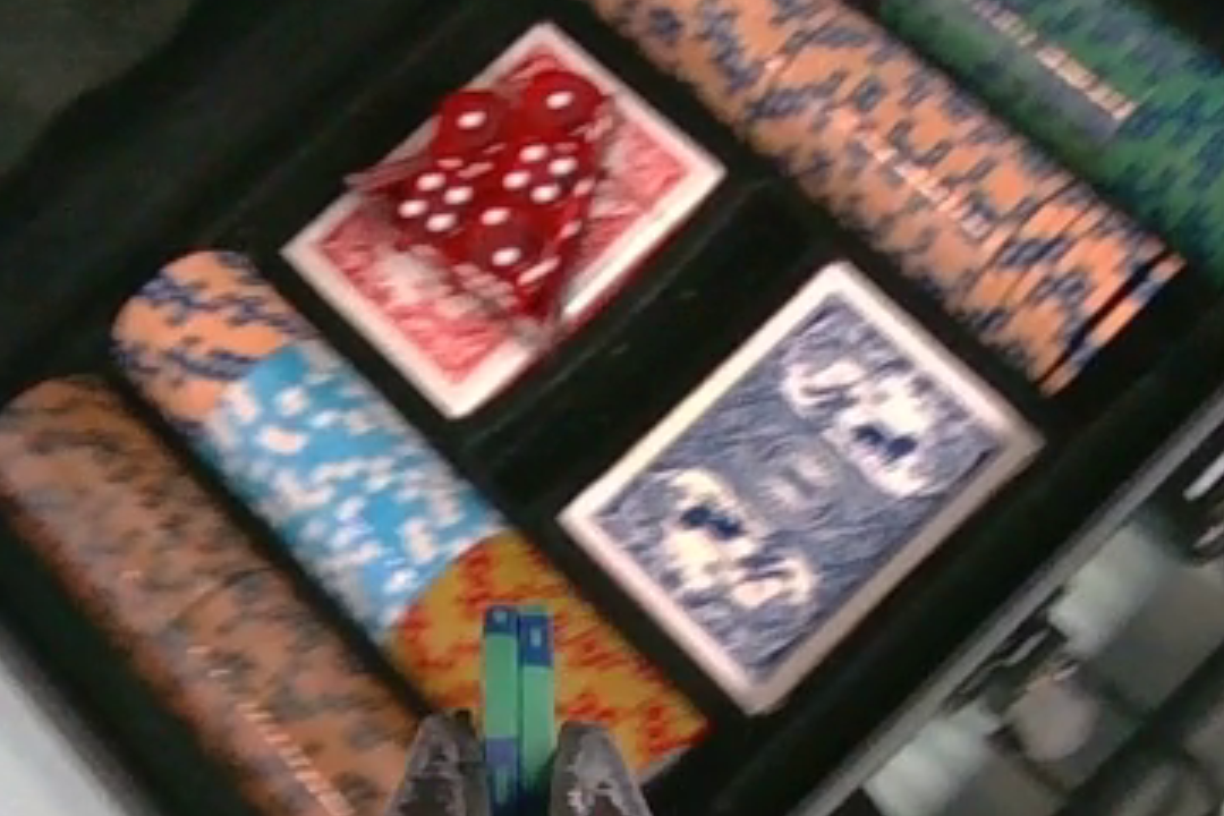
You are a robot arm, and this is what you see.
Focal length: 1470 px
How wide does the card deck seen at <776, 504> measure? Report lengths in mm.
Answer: 63 mm.
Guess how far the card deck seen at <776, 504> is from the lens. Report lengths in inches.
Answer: 13 in.
